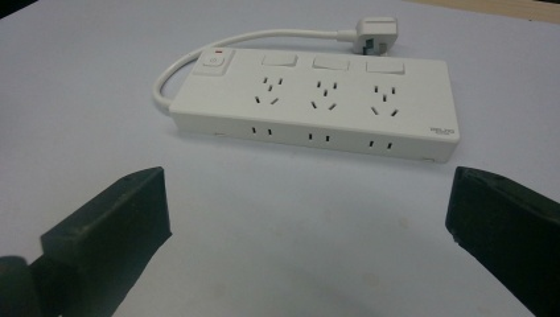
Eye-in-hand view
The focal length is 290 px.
[request] How far does the camera sit from the surface at (x=221, y=247)? Round it.
[reply] around 18 centimetres
[request] How much extra distance from the camera does the surface at (x=118, y=54) have compared with the surface at (x=305, y=291)? Round it.
[reply] around 16 centimetres
[request] How far do you reckon the surface at (x=245, y=223) is from the surface at (x=208, y=284)? Round it.
[reply] around 4 centimetres
[request] Camera distance of the surface at (x=497, y=214)? Round it.
[reply] around 7 centimetres
